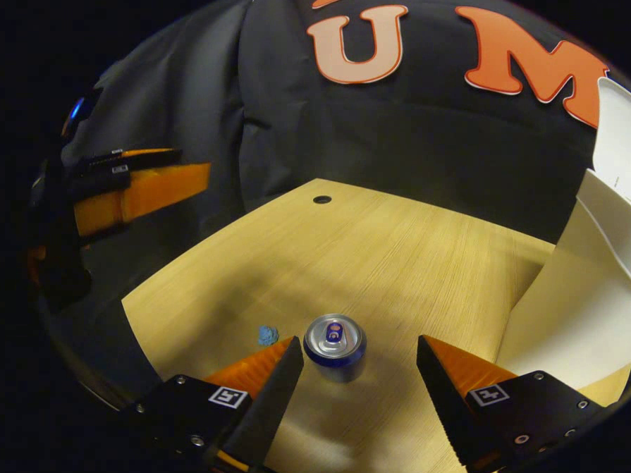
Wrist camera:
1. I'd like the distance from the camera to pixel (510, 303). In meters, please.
Somewhere near 0.243 meters.
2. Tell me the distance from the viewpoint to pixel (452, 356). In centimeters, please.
Close to 9.4 centimeters.
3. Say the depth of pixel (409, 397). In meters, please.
Somewhere near 0.174 meters.
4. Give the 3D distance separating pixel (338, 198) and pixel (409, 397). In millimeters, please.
533 millimeters or so.
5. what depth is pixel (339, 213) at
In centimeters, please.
About 52.7 centimeters from the camera.
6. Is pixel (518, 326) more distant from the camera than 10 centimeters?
yes
